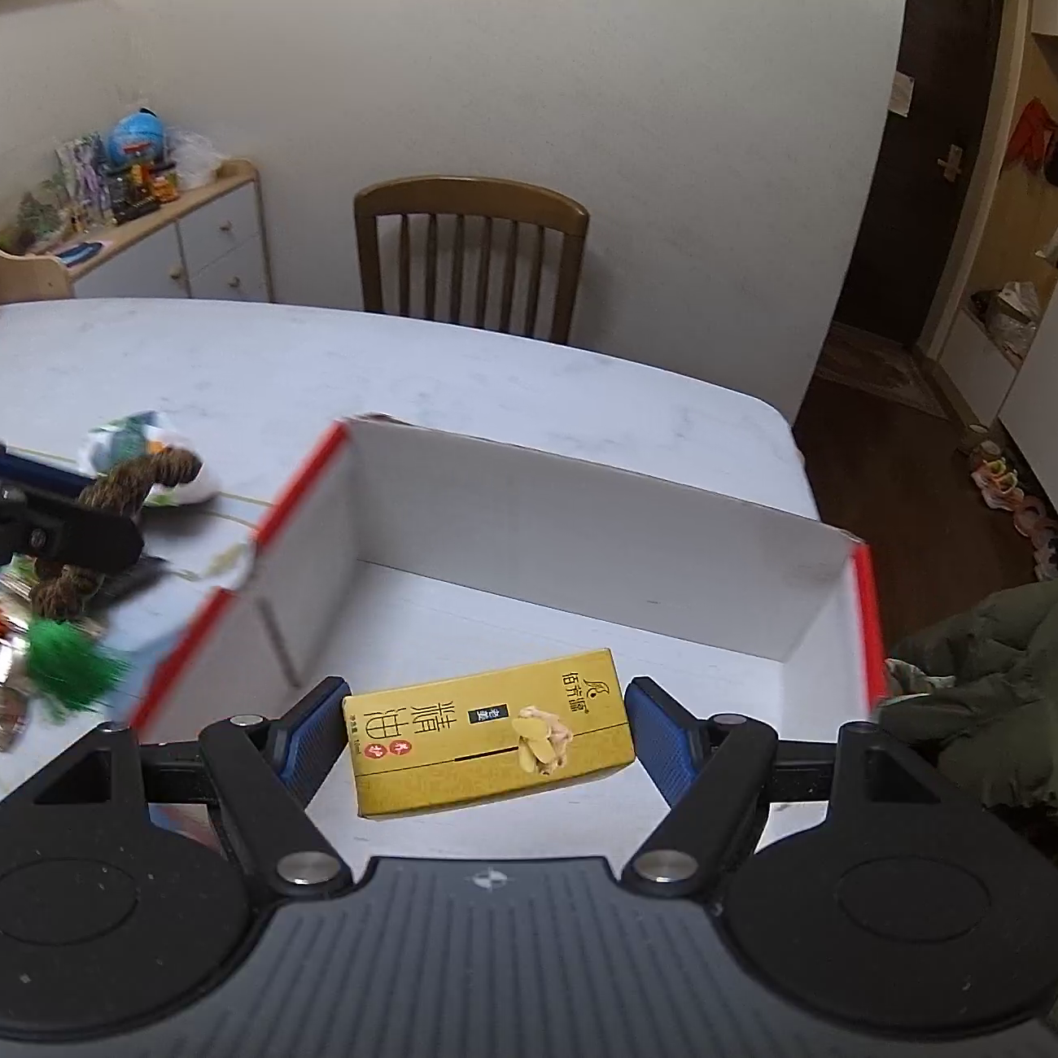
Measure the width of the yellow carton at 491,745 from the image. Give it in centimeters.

2.8 centimeters

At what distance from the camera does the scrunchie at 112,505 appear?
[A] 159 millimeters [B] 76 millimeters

[A]

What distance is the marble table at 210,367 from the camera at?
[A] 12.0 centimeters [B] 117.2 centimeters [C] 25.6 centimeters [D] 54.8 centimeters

[D]

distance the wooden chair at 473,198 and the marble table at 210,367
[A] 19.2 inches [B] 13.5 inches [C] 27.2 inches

[C]

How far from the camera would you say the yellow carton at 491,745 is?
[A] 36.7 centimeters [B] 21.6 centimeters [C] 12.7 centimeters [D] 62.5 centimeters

[C]

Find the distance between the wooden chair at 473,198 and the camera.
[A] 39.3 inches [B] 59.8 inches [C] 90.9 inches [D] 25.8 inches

[A]

